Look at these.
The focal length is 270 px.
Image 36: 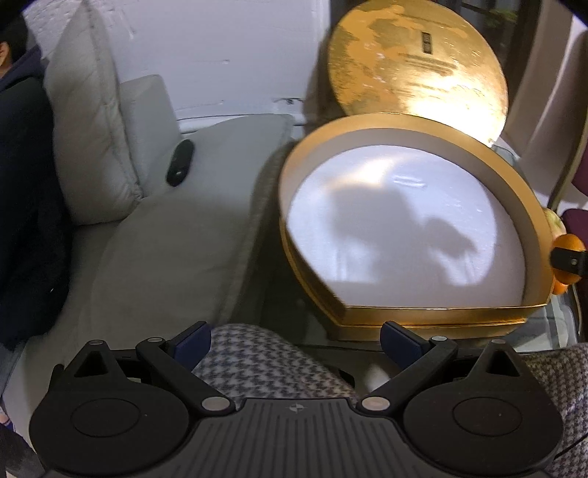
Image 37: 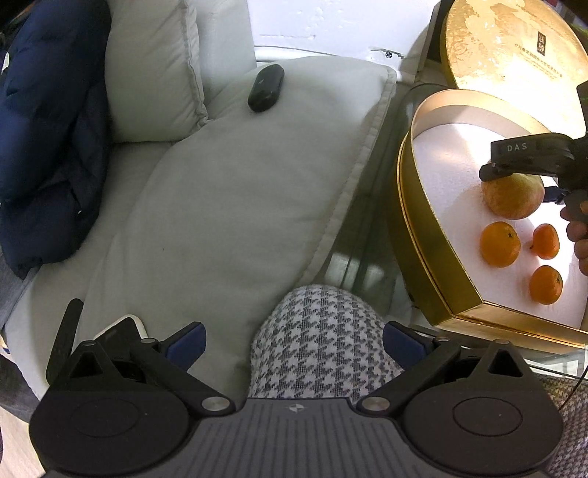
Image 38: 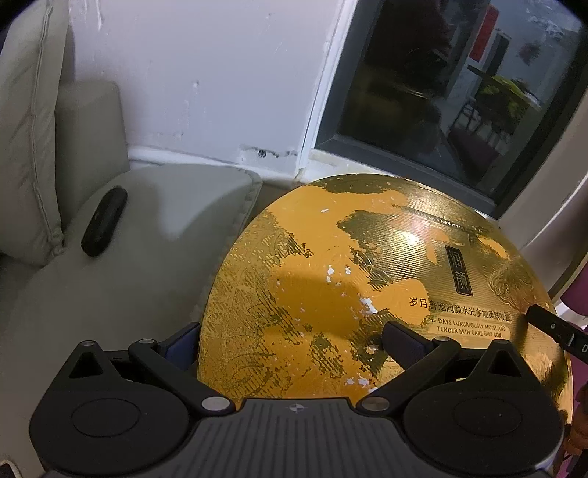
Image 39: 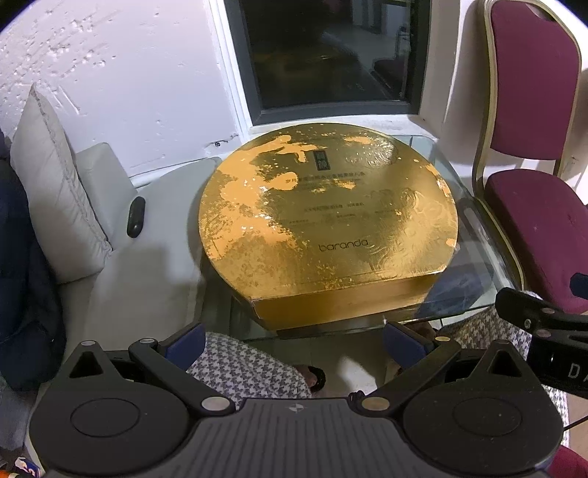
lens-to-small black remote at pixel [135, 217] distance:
46.9 cm
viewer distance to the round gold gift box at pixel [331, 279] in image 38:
16.2 cm
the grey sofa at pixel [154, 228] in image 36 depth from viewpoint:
35.9 cm
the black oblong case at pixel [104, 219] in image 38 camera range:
26.3 cm
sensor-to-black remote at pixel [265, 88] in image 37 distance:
31.6 cm
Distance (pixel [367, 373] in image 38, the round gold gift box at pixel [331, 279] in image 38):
5.9 cm
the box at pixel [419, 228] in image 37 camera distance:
20.9 cm
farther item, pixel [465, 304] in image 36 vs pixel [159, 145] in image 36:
pixel [159, 145] in image 36
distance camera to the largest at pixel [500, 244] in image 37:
21.5 cm
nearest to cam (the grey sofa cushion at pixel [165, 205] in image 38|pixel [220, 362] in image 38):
pixel [220, 362] in image 38
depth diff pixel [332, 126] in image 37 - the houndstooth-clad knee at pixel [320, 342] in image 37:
10.9 cm
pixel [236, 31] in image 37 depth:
38.1 cm
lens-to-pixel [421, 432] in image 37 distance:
4.5 cm
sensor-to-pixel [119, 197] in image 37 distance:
39.5 cm
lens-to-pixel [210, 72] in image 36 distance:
45.6 cm
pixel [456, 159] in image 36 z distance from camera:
38.9 cm
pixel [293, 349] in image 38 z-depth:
13.3 cm
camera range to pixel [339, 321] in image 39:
36.1 cm
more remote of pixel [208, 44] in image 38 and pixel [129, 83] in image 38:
pixel [129, 83] in image 38
